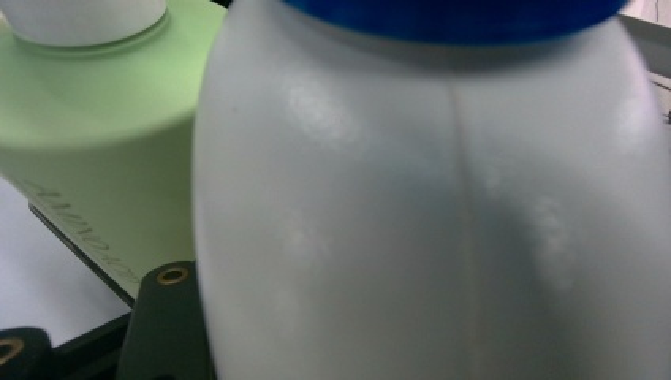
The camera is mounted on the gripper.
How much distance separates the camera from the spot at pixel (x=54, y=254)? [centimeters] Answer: Around 25.3cm
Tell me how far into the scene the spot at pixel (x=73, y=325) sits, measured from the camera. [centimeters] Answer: Around 22.3cm
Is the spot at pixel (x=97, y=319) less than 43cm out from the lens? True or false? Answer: True
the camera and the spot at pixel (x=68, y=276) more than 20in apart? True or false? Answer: False
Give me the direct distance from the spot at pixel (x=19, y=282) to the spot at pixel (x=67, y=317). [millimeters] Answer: Around 49mm
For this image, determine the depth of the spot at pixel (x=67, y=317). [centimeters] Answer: Around 22.6cm
